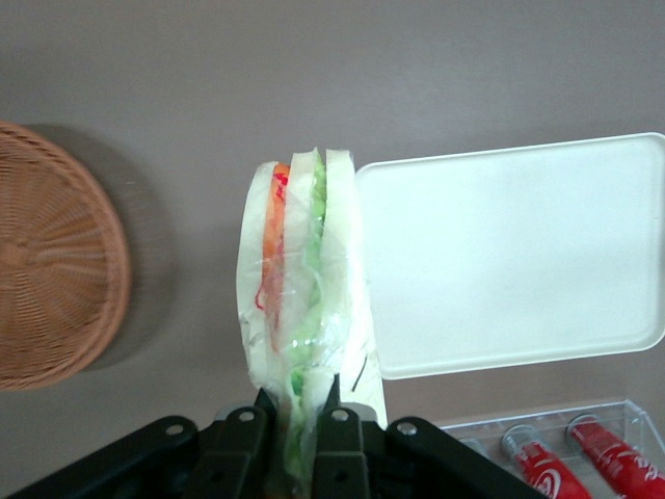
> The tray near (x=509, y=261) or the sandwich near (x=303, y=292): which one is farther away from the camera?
the tray
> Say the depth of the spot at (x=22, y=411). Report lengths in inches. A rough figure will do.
20in
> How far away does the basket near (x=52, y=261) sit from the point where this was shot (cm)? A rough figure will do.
47cm
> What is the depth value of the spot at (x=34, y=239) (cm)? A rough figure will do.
46cm
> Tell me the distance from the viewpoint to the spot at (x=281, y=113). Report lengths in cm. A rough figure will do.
45cm
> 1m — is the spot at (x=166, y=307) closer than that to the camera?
yes
